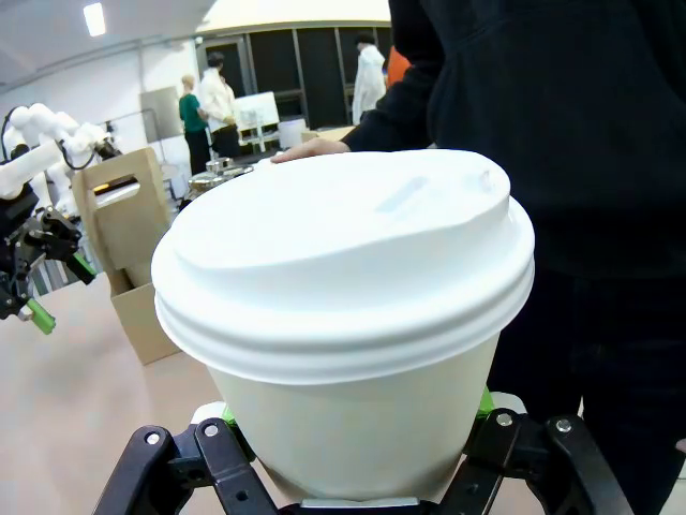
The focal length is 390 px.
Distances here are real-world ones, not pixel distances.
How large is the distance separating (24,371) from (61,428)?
0.592 ft

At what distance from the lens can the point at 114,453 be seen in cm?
28.0

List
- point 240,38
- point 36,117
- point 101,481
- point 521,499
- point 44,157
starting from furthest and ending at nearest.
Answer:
point 240,38 > point 36,117 > point 44,157 > point 101,481 > point 521,499

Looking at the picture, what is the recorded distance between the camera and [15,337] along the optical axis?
0.49 meters

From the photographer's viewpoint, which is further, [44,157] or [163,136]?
[163,136]

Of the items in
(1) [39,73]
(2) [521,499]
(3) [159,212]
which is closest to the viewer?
(2) [521,499]

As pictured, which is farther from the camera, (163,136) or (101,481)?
(163,136)

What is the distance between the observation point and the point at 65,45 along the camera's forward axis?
3.75 meters

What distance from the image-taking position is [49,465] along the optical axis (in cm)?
25.9

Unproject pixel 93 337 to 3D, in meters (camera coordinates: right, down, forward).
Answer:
(-0.352, 0.100, 0.471)

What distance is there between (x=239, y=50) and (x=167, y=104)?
1522 mm

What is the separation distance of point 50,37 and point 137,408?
5502 mm

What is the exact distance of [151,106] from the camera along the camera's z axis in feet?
17.47

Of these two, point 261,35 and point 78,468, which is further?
point 261,35

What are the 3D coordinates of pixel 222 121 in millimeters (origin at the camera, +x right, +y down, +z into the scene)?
(-1276, -1534, 3832)

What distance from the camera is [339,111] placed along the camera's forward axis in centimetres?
708.3

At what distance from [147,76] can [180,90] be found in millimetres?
618

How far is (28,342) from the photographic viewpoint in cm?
46.9

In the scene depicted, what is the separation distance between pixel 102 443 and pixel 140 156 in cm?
32.3

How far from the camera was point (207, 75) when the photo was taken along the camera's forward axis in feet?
12.19

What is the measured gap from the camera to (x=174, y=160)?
18.836 ft

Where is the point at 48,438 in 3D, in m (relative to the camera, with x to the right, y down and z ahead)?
(-0.301, 0.176, 0.291)

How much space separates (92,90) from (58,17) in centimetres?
185.4
